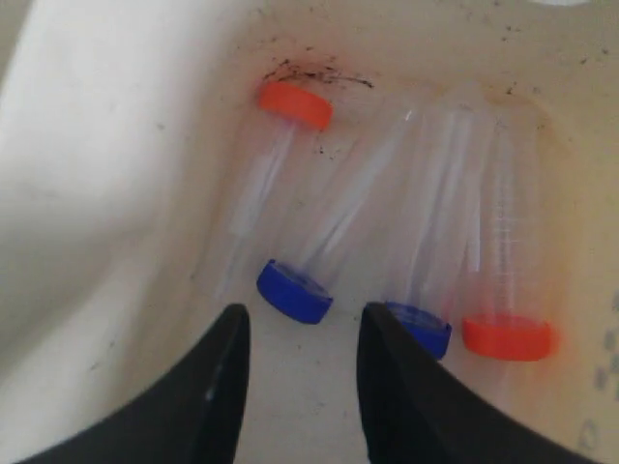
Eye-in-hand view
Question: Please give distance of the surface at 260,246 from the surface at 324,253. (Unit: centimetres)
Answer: about 3.0 cm

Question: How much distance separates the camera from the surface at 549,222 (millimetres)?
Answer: about 204 mm

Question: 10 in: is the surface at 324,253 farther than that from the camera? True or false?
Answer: false

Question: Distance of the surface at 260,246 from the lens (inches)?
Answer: about 8.6 in

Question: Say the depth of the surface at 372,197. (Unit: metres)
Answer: about 0.215 m

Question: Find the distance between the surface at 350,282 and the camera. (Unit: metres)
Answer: about 0.217 m

